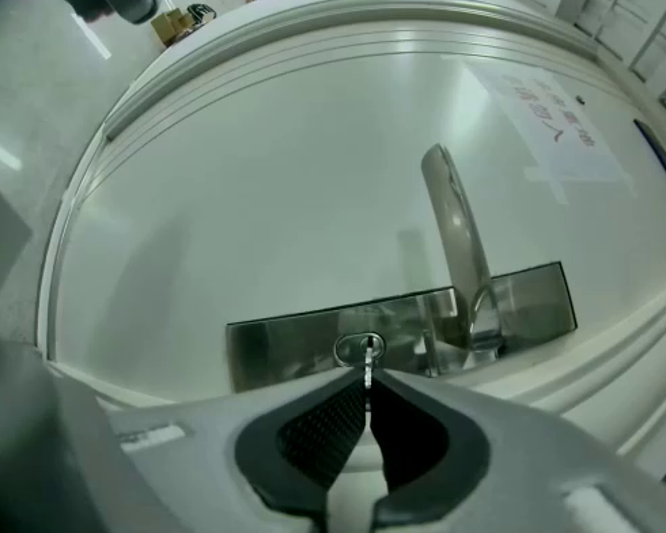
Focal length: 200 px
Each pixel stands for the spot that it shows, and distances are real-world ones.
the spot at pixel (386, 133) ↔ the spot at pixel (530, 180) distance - 177 mm.
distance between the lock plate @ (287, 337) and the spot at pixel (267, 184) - 168 mm.
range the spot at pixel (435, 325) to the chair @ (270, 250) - Not in view.
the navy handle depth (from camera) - Can't see any navy handle.
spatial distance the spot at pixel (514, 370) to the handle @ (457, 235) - 126 mm.
